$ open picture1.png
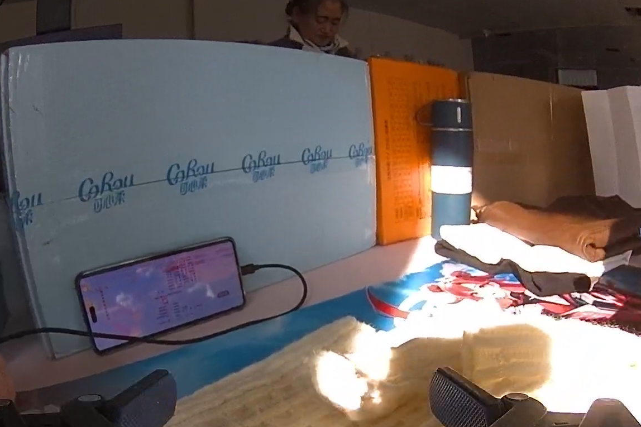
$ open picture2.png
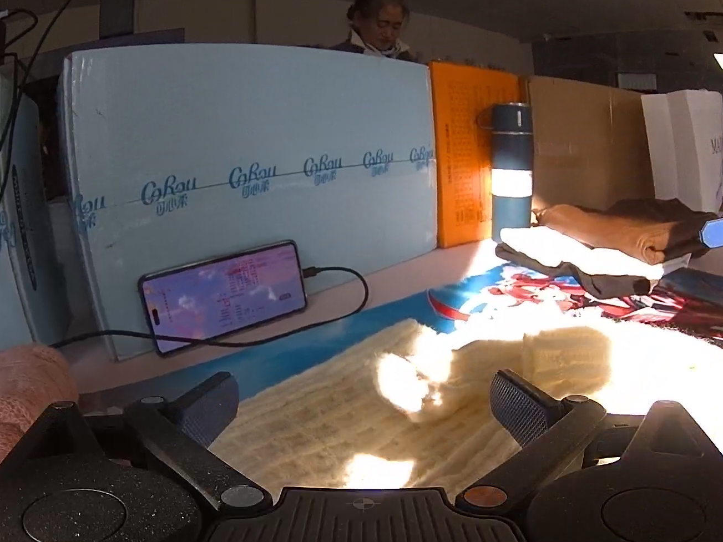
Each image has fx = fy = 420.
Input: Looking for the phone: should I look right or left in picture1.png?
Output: left
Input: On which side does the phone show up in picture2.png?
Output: left
